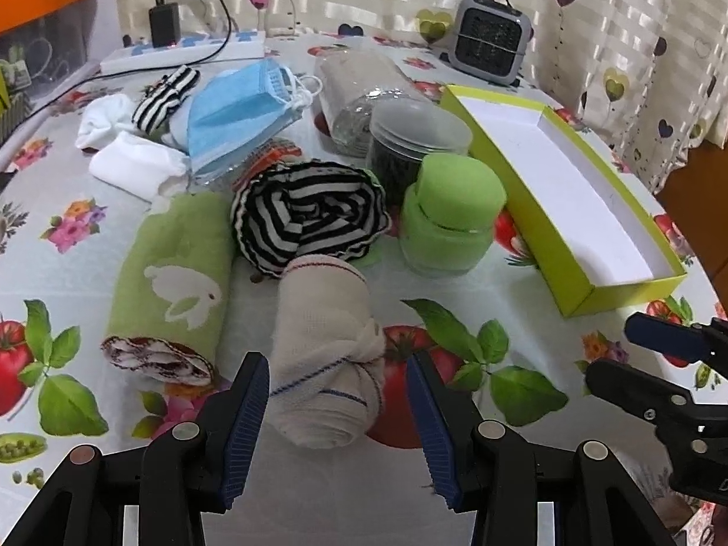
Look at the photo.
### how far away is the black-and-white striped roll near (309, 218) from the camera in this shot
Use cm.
20.0 cm.

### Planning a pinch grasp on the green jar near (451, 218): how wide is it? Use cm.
5.5 cm.

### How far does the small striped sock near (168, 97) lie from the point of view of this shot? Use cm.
23.8 cm.

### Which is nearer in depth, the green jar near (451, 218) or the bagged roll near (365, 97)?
The green jar.

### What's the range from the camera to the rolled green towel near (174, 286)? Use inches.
6.3 in.

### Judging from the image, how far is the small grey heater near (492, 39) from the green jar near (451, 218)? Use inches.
17.6 in.

